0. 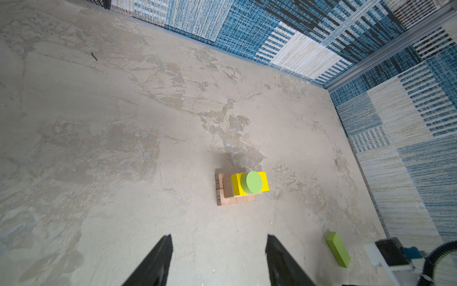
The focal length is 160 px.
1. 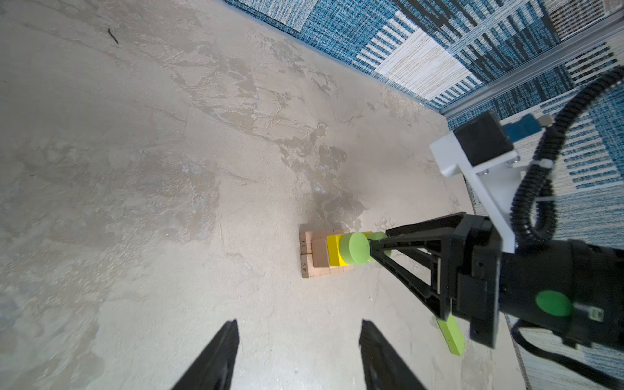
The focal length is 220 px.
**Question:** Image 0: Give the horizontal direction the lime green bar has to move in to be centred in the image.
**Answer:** Left

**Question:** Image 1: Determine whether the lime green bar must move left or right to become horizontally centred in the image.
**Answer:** Left

